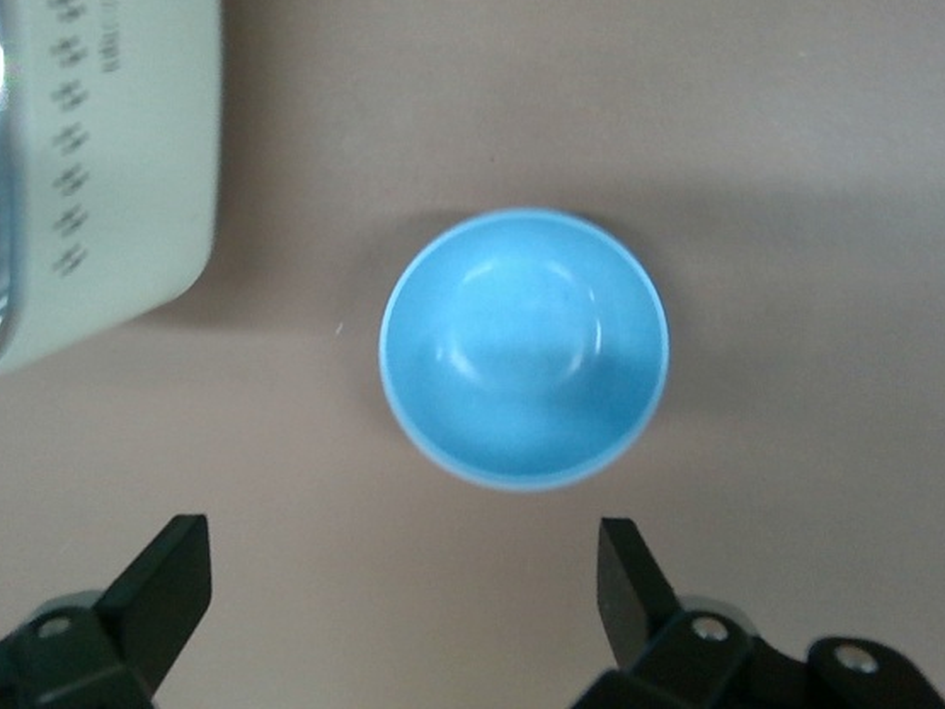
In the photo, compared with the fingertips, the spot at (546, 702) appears lower.
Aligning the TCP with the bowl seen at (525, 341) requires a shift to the right.
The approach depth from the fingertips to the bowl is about 0.19 m.
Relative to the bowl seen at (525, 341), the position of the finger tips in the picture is lower.
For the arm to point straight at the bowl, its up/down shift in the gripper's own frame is 0.03 m up.
